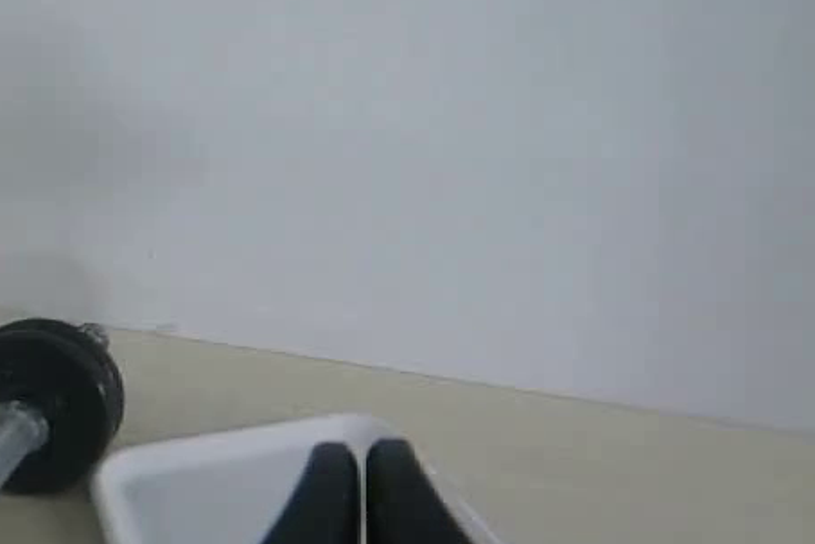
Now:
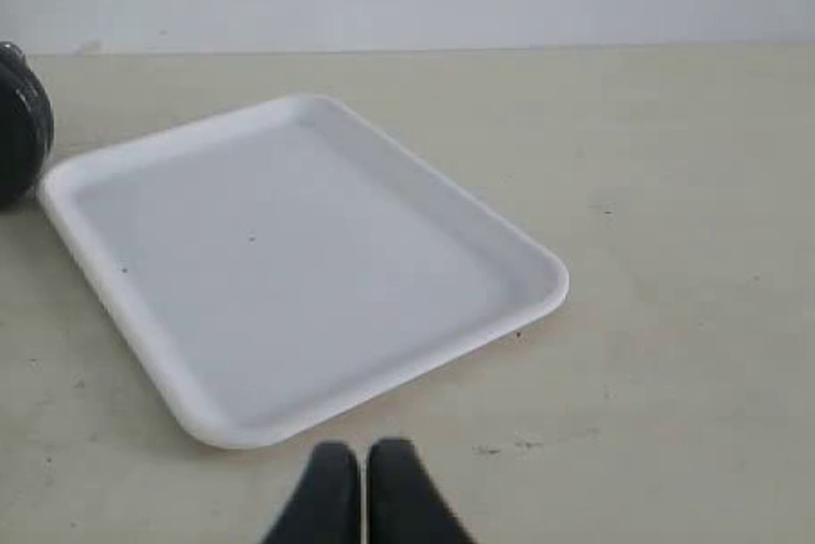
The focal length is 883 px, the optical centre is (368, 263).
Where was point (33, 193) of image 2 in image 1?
[88, 479]
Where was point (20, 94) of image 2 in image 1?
[100, 385]
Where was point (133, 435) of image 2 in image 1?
out of view
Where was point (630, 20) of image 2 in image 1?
[681, 385]
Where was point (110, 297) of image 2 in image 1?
out of view
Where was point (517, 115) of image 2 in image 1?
[567, 467]
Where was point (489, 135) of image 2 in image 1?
[537, 485]
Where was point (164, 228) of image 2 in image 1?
[206, 540]
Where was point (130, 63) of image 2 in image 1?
[199, 351]
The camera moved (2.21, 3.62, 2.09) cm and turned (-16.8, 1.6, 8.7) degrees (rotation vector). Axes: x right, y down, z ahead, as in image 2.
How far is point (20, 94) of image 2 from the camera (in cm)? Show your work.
Match in image 1: (100, 385)
Lens distortion: small
With the camera's turn undone = (100, 385) rotated by (16.8, -1.6, -8.7) degrees = (76, 167)
Disparity in y = 167 - 94 = 73 px
Pixels from centre = 167 - 263 = -96 px
Depth = (focal length × move down - pixels from centre × move ahead) / disparity = (883 × 3.62 - (-96) × 2.09) / 73 = (3196.46 - (-200.64)) / 73 = 3397.1 / 73 = 46.5 cm
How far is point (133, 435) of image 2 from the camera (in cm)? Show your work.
Match in image 1: out of view, so can't triangulate
Depth by eye ≈ 35.5 cm
